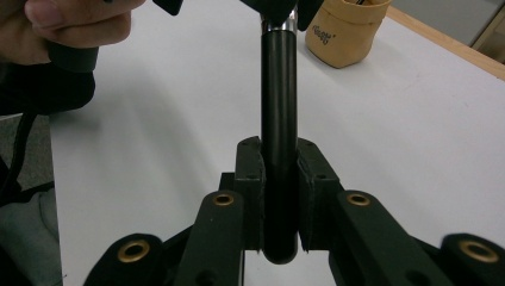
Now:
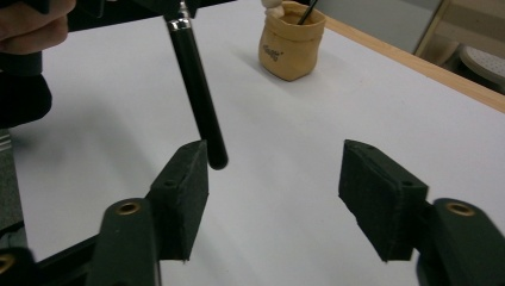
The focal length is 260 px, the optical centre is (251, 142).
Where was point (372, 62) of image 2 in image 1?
[431, 56]
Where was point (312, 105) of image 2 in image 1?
[361, 97]
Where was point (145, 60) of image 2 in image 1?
[185, 32]
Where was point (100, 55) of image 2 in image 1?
[140, 23]
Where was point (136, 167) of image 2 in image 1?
[169, 144]
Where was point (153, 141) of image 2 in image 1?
[188, 118]
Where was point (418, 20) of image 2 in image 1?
[479, 14]
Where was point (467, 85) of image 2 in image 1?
out of view
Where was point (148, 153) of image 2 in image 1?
[182, 130]
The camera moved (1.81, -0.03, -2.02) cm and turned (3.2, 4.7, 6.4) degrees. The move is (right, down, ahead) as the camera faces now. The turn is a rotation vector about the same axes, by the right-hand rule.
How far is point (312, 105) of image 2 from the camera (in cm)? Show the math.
Match in image 1: (361, 97)
Lens distortion: small
Without the rotation = (361, 97) rotated by (-3.2, -4.7, -6.4) degrees = (331, 103)
Parallax in x = 331 - 312 = 19 px
Pixels from centre = 331 - 251 = 80 px
Depth = (focal length × move right - pixels from centre × move ahead) / parallax = (260 × 1.81 - 80 × (-2.02)) / 19 = (470.6 - (-161.6)) / 19 = 632.2 / 19 = 33.3 cm
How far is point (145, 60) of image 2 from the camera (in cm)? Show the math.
Match in image 1: (185, 32)
Lens distortion: small
Without the rotation = (185, 32) rotated by (-3.2, -4.7, -6.4) degrees = (152, 55)
Parallax in x = 152 - 145 = 7 px, too small to triangulate
Estimated depth ≈ 38.1 cm
